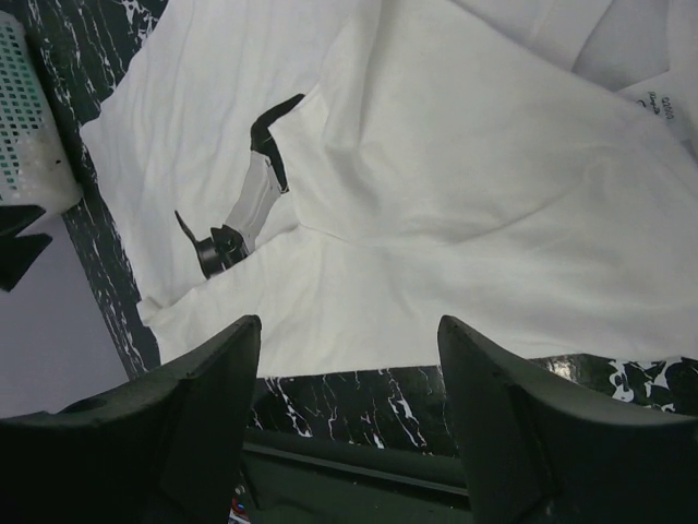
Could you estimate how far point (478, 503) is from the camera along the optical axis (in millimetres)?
103

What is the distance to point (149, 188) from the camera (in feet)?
1.630

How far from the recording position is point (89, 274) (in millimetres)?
763

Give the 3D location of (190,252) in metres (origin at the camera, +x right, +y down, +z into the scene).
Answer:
(-0.183, -0.016, 0.478)

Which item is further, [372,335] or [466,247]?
[372,335]

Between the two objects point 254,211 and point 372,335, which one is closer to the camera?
point 372,335

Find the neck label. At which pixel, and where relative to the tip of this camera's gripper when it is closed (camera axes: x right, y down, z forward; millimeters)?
[664, 104], offset (129, -86, 24)

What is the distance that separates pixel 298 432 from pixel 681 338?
0.357 meters

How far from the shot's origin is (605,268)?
0.670 ft

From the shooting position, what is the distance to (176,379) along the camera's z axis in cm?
8.8

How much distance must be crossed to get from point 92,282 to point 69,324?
96 millimetres

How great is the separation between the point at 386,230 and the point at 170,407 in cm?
22.4

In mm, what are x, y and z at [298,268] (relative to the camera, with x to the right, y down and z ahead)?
(-45, 1, 351)

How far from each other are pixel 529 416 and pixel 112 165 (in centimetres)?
60.9

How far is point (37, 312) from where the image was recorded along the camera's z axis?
29.73 inches

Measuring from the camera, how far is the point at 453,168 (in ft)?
0.795

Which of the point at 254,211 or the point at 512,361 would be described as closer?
the point at 512,361

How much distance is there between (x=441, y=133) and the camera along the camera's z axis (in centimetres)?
24.1
